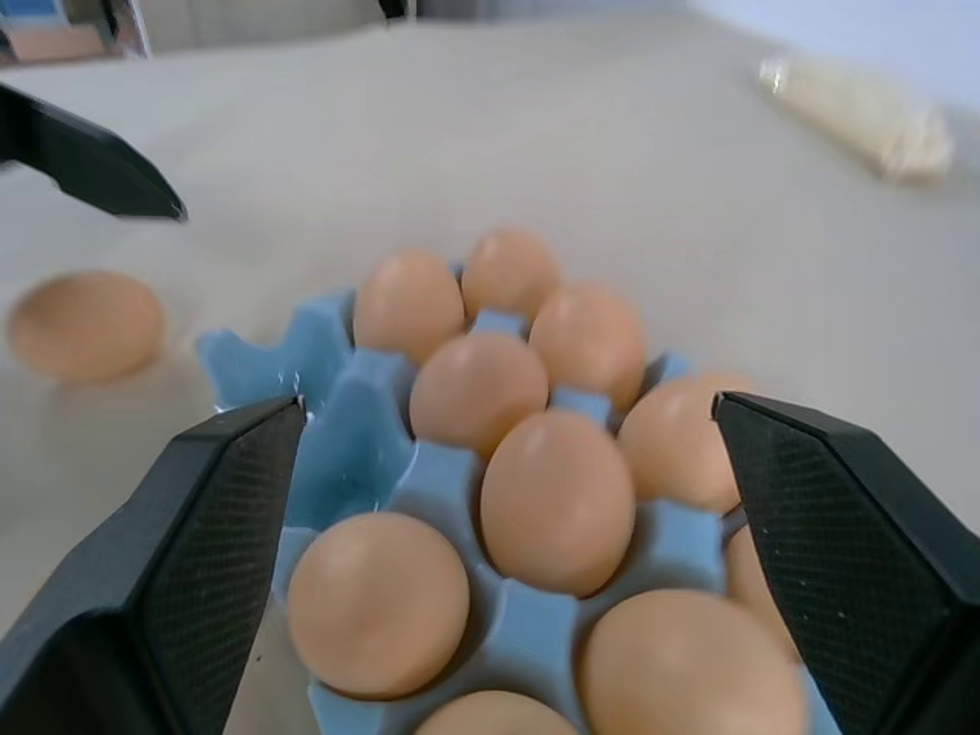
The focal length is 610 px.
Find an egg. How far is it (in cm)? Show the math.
Pixel: (378, 588)
Edges: (293, 577), (461, 633)
Size in the image = √((461 - 293)² + (633 - 577)²) = 177 px
True size ≈ 4.1 cm
Depth = focal length × true size / size in the image = 610 × 4.1 / 177 = 14.1 cm
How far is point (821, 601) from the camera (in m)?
0.073
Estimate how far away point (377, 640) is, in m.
0.130
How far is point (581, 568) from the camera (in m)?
0.150
